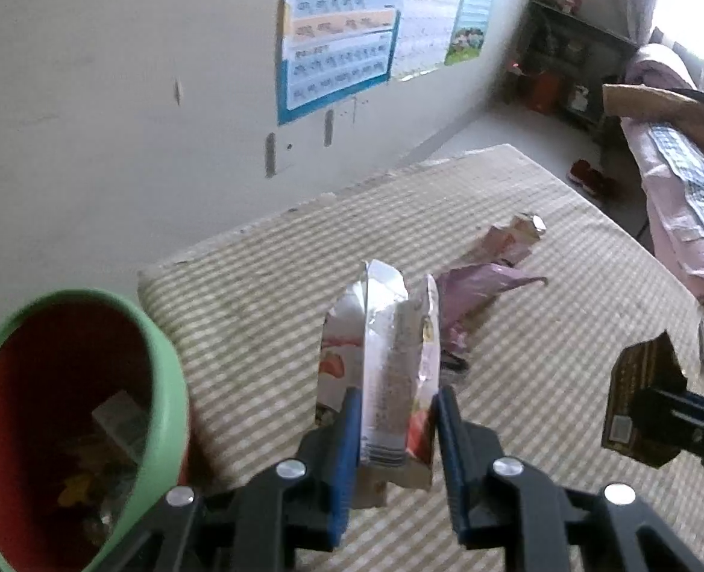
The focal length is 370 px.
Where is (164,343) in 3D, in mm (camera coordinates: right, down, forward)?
(-130, 37, 229)

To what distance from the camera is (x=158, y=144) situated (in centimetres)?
42.9

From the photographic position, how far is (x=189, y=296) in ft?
0.945

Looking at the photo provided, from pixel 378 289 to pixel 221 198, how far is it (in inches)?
20.70

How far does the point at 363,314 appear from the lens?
143 mm

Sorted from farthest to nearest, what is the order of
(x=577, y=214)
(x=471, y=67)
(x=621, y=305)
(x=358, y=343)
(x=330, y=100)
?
(x=471, y=67) > (x=330, y=100) > (x=577, y=214) > (x=621, y=305) > (x=358, y=343)

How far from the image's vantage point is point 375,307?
14.2 cm

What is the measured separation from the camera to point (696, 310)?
1.067ft

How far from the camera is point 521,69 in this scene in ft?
6.119

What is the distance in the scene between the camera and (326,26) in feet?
1.842

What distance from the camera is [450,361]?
0.234 metres

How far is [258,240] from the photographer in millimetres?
337

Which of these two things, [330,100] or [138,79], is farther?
[330,100]

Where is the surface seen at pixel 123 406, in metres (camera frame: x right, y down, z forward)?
(-0.246, 0.120, 0.322)

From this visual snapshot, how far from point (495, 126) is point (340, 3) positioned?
4.601 feet

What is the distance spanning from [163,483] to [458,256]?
306mm

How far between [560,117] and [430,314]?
2.548 m

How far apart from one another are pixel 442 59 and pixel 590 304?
1062 millimetres

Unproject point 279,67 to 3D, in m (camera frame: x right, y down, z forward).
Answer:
(-0.132, -0.364, 0.538)

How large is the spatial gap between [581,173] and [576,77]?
1.052 metres

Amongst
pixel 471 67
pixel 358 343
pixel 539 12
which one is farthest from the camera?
pixel 539 12

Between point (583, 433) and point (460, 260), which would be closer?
point (583, 433)

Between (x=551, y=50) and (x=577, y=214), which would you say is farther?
(x=551, y=50)
